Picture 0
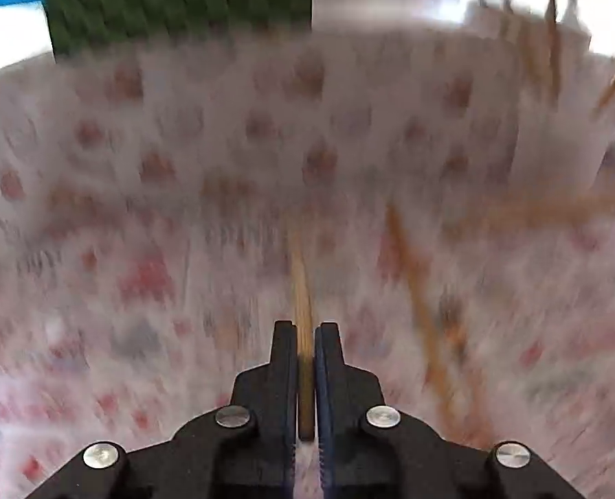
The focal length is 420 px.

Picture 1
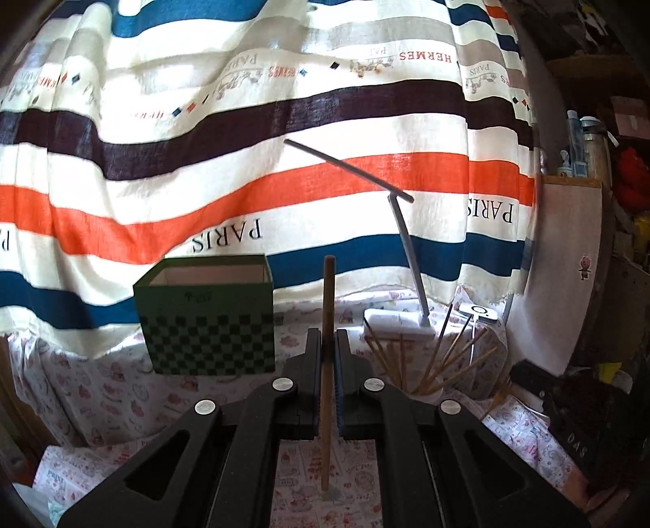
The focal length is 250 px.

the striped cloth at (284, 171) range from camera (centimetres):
40.0
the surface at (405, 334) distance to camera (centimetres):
40.0
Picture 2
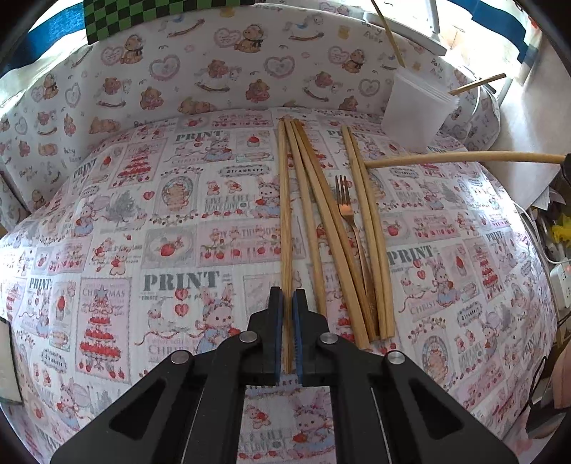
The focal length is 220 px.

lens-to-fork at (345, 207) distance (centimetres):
17.2
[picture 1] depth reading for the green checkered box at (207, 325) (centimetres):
26.6
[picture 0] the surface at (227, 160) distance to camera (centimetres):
32.4
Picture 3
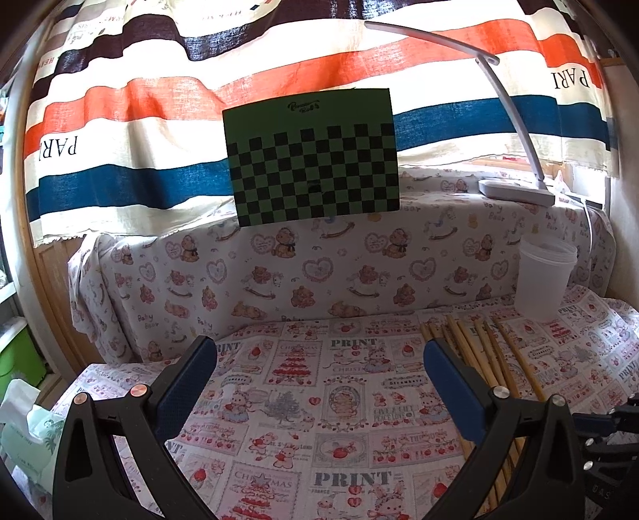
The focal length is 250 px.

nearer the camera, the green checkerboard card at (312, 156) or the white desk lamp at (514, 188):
green checkerboard card
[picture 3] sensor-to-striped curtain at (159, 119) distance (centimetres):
22.7
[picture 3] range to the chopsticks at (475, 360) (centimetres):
20.6
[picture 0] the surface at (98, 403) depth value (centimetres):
19.8
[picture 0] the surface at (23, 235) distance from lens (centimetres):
30.6
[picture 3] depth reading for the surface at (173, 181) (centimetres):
28.1
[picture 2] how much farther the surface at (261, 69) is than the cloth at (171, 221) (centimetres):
4.8
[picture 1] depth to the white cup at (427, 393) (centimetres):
33.7
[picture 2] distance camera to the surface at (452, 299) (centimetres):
13.9
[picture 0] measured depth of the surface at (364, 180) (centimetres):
36.6
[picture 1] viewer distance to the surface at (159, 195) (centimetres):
26.3
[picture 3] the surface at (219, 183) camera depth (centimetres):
30.6
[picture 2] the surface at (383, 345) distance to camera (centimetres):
11.9
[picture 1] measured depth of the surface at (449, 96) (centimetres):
28.6
